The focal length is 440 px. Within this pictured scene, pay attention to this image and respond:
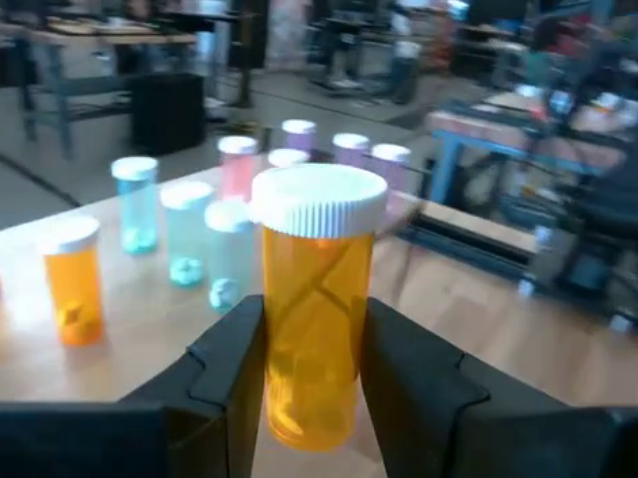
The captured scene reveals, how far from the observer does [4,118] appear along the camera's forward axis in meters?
3.624

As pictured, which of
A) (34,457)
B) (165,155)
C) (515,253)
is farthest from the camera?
(165,155)

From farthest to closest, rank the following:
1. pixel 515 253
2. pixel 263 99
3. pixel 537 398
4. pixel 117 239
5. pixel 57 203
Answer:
1. pixel 263 99
2. pixel 57 203
3. pixel 515 253
4. pixel 117 239
5. pixel 537 398

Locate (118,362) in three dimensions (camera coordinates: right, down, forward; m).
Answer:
(-0.098, 0.060, 0.205)

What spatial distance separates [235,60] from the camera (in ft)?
13.258

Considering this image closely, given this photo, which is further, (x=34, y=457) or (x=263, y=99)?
(x=263, y=99)

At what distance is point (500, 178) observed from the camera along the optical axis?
2477 mm

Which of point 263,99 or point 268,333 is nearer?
point 268,333

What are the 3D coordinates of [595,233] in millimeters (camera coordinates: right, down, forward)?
(337, -6, 568)

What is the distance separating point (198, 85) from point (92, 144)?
0.982 metres

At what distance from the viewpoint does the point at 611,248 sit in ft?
1.848

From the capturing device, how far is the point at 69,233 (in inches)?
7.41

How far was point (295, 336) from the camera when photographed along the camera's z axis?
9.2 centimetres

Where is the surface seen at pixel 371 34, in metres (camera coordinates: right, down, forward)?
(0.604, -2.378, 5.175)

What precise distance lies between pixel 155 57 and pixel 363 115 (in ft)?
7.662

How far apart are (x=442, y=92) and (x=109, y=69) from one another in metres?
3.716

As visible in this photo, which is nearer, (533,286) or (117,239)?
(117,239)

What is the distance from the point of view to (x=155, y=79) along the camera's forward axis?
10.309 feet

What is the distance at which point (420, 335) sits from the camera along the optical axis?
8.4 cm

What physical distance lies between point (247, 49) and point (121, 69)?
1.162 m

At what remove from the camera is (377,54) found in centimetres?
533.1

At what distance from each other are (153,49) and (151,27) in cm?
25.1

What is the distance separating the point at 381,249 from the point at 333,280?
584 mm
